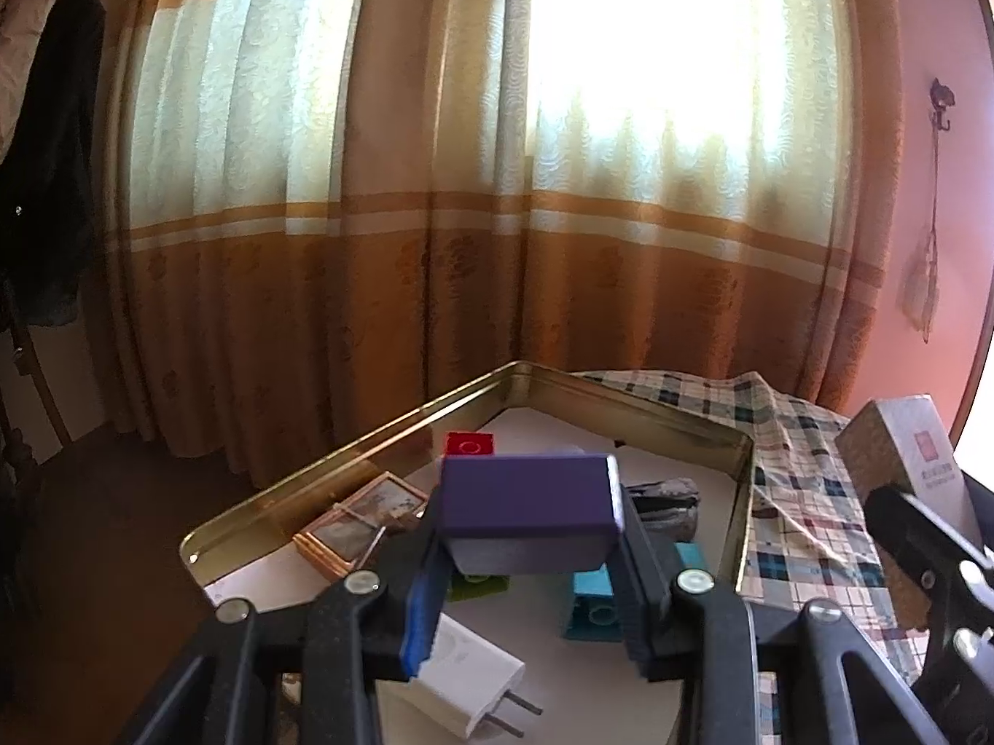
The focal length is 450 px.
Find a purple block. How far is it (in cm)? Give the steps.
Pixel: (510, 513)
Edges: (441, 516), (622, 513)
Size in pixels = sqrt((622 - 441)**2 + (516 - 513)**2) = 181 px
Real size ~ 3.7 cm
Depth = focal length * real size / size in pixels = 450 * 3.7 / 181 = 9.2 cm
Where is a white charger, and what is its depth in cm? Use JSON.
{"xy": [466, 677], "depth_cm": 13.2}
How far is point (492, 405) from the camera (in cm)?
34.4
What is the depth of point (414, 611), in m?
0.07
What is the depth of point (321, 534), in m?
0.19
